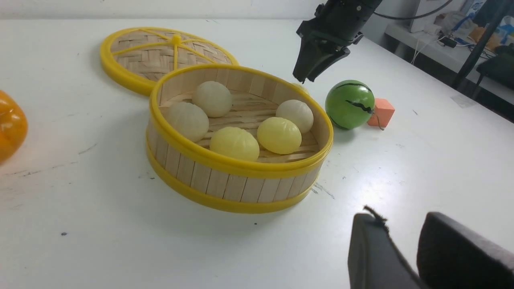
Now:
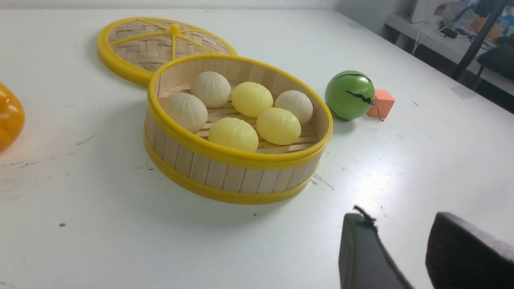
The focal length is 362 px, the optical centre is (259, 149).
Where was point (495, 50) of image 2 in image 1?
[494, 59]
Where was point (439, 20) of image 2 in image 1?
[438, 29]
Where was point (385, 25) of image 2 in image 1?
[385, 34]
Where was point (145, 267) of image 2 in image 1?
[146, 277]
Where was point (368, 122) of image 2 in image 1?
[368, 131]
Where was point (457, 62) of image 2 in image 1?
[456, 70]
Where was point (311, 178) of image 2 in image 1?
[312, 187]
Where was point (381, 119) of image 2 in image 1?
[381, 128]
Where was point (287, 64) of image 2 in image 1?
[287, 73]
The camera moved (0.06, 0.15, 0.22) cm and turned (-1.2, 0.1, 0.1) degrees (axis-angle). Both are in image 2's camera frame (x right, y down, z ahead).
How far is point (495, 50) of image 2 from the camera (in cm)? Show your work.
Same point in image 1: (494, 59)
Lens distortion: small
Without the rotation = (494, 59) rotated by (1.2, -0.1, -0.1) degrees = (494, 51)
Shift in x = 494 - 495 = -1 px, too small to triangulate
Depth by eye: about 118.9 cm
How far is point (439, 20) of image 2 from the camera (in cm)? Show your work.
Same point in image 1: (438, 29)
Lens distortion: small
Without the rotation = (438, 29) rotated by (1.2, -0.1, -0.1) degrees = (438, 20)
Shift in x = 438 - 439 = -1 px, too small to triangulate
Depth by eye: about 152.1 cm
